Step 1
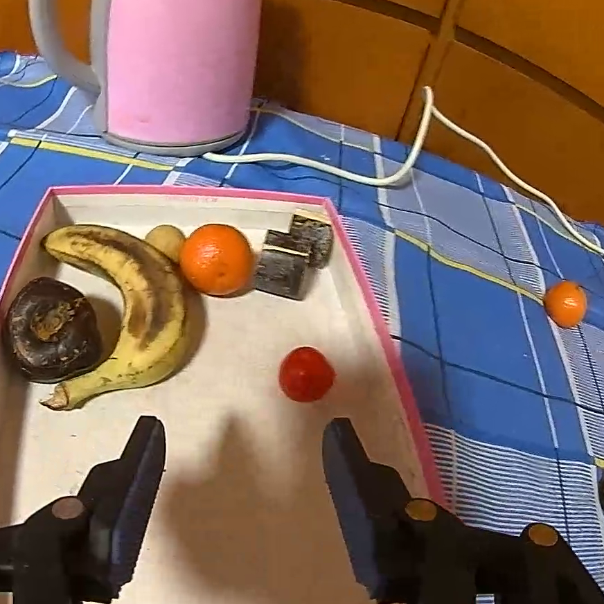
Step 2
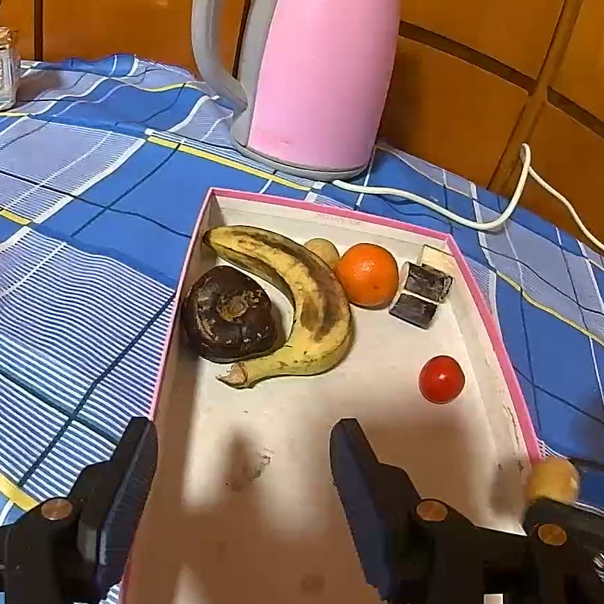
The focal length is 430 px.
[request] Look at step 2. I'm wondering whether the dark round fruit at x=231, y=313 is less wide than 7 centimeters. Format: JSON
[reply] {"estimate": true}
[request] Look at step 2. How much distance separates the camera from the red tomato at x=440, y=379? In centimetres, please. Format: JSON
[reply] {"estimate_cm": 21}
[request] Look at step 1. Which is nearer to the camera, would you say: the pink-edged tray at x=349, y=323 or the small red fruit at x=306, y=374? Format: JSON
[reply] {"estimate": "small red fruit"}
